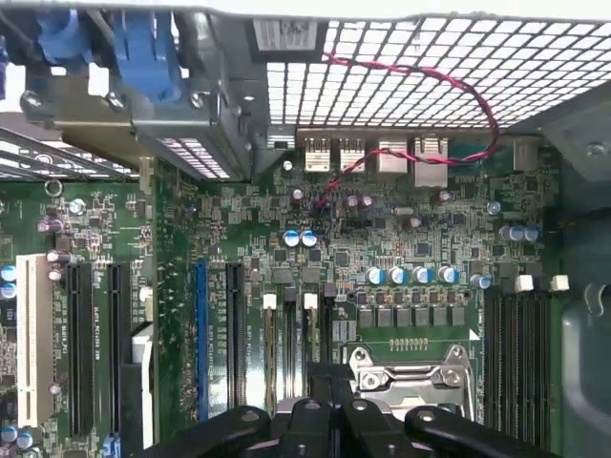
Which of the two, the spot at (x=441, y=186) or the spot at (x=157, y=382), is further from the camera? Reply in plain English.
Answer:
the spot at (x=441, y=186)
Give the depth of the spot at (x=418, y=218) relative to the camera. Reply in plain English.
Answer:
Roughly 8.3 inches.
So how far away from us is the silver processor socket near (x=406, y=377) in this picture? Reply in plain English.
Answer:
8.2 inches, roughly.
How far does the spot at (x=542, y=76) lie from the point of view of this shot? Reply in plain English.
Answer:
Looks like 4.6 inches.
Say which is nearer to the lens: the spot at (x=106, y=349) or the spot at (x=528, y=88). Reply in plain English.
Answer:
The spot at (x=528, y=88).
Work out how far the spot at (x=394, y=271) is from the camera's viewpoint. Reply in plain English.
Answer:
8.0 inches.
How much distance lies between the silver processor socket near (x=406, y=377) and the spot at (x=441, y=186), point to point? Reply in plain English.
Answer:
The distance is about 4.1 inches.
